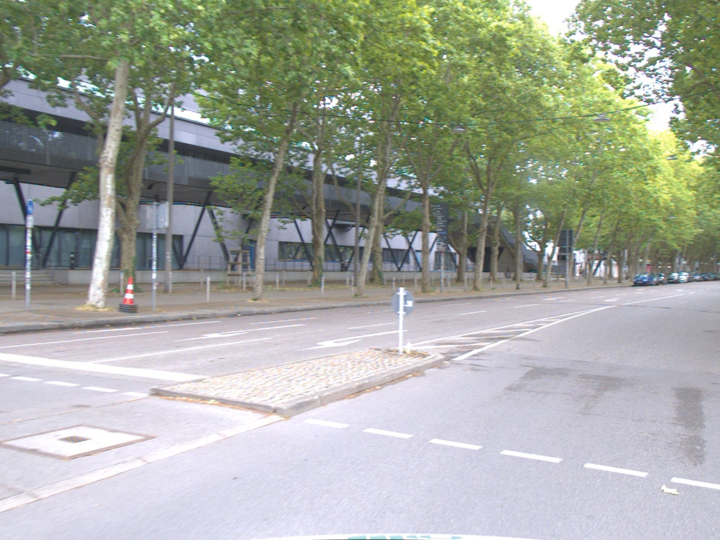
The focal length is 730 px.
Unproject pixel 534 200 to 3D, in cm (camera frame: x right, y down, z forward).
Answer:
(1235, -473, 5122)

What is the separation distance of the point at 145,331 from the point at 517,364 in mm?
9214

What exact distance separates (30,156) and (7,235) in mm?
14544

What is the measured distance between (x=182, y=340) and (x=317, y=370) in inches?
230

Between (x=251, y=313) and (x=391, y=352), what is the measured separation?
12.8 meters

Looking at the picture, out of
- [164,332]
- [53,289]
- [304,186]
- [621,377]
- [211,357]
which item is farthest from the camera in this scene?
[304,186]

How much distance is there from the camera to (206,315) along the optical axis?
22.2 metres

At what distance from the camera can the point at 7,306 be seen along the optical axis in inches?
869

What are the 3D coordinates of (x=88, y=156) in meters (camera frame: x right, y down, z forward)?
(-13.50, -5.35, 36.21)

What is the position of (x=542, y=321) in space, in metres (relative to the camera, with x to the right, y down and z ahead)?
(5.17, 1.38, 20.61)

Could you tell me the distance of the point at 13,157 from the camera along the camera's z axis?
32.7 meters

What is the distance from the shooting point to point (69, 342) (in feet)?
47.3

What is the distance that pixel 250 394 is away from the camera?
7.84 m

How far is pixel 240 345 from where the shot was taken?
13697 mm

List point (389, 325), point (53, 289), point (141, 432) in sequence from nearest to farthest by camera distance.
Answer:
point (141, 432), point (389, 325), point (53, 289)

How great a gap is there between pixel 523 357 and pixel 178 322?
10775 mm

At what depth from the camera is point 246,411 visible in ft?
23.9

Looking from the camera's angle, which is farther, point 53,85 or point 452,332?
point 53,85

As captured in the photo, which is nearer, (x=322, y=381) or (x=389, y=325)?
(x=322, y=381)

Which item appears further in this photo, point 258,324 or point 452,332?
point 258,324

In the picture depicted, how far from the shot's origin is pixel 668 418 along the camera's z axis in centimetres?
778

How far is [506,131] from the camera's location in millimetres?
39998

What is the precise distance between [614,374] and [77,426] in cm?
774
